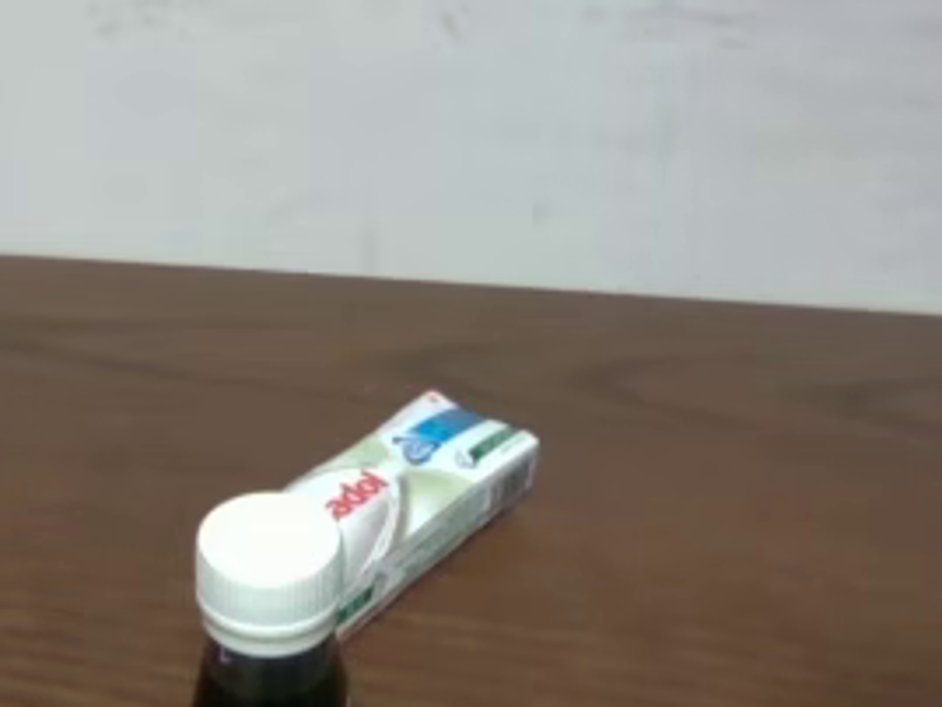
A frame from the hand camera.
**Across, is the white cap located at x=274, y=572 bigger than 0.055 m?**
No

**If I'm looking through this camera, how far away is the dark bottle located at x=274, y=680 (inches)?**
9.2 in

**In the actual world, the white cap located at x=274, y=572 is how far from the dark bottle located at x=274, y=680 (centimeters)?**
2.4 cm

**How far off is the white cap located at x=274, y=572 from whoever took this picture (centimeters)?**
22.6 cm

